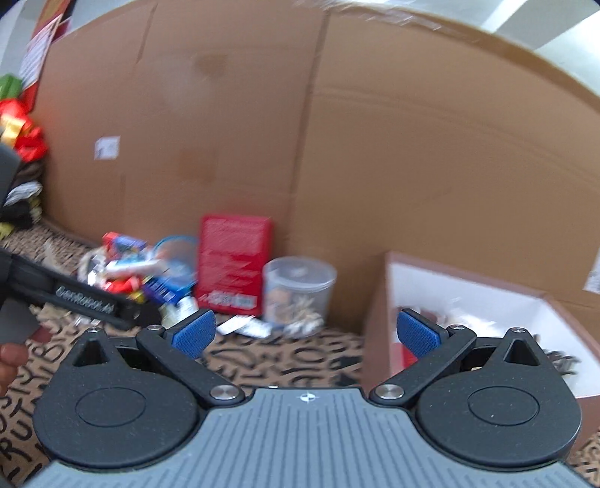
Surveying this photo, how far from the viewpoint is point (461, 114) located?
309 millimetres

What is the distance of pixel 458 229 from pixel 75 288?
0.420 meters

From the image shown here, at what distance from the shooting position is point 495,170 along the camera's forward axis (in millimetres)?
317

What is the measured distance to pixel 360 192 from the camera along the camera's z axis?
0.374 m

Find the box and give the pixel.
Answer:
(379, 319)

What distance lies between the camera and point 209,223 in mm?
385

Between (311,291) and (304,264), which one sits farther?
(304,264)

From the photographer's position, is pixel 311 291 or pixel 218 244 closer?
pixel 311 291

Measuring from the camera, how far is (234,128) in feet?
1.261

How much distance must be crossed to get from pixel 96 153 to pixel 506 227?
757 mm

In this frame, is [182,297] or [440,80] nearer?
[440,80]

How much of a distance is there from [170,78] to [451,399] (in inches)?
20.61

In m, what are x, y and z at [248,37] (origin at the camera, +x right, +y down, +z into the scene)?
(-0.091, -0.313, 0.339)

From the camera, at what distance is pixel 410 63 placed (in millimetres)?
307

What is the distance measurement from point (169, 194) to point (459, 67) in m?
0.494

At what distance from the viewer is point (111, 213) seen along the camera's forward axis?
46.9 cm

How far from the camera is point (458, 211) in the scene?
348 mm

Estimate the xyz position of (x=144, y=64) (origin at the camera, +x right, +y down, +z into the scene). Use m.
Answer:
(-0.301, -0.327, 0.372)
